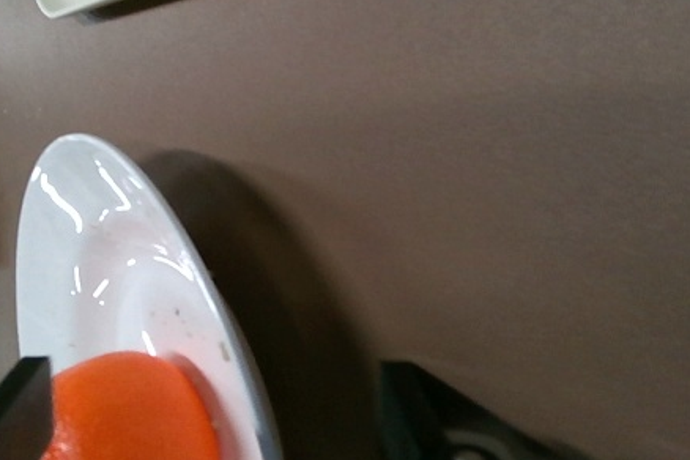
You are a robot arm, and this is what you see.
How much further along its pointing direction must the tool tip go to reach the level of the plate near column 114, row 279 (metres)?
Roughly 0.092 metres.
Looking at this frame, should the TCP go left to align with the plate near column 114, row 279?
Yes
